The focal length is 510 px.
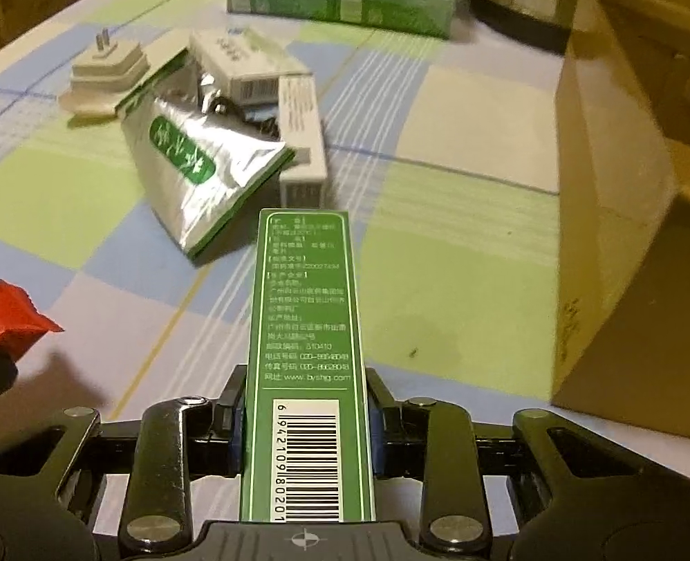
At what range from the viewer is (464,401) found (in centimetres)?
23.2

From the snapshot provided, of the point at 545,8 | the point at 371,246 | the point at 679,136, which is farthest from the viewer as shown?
the point at 545,8

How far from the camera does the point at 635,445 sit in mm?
216

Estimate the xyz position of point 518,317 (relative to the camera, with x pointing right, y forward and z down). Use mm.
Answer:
(94, 269, 21)

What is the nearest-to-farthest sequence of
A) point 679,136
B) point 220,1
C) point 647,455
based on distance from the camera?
point 647,455, point 679,136, point 220,1

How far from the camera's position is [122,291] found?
26.0 centimetres

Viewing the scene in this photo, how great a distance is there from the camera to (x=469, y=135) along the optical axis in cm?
38.6

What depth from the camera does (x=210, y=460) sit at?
3.77 inches

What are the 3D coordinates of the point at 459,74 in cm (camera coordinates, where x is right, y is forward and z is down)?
(11.2, 46.1, -19.5)

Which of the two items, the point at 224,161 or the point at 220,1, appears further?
the point at 220,1

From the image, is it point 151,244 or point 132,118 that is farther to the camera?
point 132,118

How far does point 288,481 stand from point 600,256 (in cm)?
17.3

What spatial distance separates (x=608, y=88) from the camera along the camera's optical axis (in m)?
0.24

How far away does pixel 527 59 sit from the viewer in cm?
50.5

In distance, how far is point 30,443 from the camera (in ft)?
0.24

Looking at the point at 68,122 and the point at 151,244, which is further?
the point at 68,122

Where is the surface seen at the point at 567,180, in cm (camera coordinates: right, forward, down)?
(15.1, 32.4, -6.6)

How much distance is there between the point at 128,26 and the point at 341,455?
23.07 inches

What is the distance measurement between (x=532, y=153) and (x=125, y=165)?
12.00 inches

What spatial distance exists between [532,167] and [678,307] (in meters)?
0.22

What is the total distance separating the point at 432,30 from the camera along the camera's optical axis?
1.668 feet
